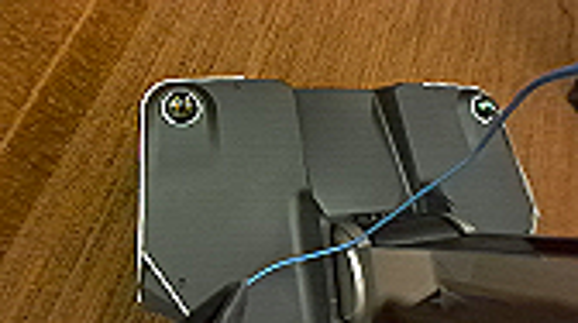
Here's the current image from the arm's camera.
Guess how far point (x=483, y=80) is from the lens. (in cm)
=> 100.1 cm
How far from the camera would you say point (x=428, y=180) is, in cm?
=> 51.2 cm
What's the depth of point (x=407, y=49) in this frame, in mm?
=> 946 mm
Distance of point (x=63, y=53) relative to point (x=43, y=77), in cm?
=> 6.8 cm
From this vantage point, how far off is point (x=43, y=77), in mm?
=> 663 mm
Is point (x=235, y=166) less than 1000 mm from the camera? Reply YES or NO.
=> YES
